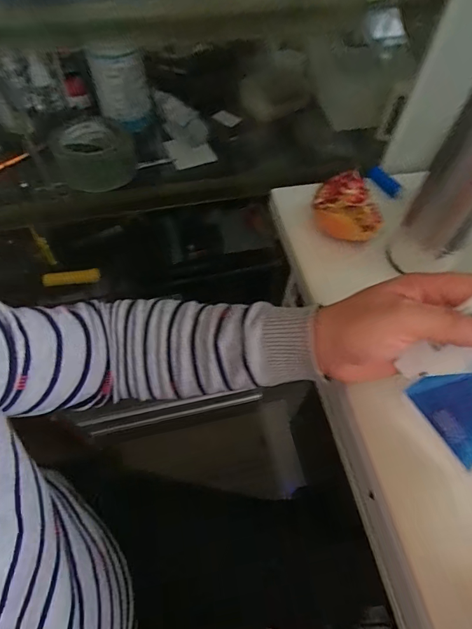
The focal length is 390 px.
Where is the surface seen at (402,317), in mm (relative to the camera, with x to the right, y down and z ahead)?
(108, 2, 252)

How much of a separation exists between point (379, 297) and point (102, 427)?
0.871 metres

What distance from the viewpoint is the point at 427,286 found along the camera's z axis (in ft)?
0.881

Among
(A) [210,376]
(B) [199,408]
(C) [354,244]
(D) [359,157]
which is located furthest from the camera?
(B) [199,408]

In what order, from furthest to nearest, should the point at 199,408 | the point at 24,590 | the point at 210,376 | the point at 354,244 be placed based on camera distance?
the point at 199,408 > the point at 354,244 > the point at 210,376 > the point at 24,590

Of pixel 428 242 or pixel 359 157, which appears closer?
pixel 428 242

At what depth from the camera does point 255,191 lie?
547 mm

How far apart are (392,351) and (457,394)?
62 mm

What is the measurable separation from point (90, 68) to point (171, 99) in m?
0.116

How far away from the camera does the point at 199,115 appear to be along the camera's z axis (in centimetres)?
57.3

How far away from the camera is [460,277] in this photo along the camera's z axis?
10.40 inches

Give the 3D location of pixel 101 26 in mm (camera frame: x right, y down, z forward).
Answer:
(-132, -283, 381)

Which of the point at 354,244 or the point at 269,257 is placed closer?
the point at 354,244

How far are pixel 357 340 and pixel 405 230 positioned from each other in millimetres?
167

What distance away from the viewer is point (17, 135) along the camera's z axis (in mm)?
556

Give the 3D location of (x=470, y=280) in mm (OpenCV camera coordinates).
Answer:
(158, -23, 262)

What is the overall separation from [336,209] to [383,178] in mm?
129

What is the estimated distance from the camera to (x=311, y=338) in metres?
0.285

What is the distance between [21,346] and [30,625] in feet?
0.596

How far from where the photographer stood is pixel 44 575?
27.4 centimetres

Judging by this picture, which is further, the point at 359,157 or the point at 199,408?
the point at 199,408

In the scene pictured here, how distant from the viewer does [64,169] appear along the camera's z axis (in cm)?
49.9

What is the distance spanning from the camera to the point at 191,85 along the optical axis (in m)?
0.667
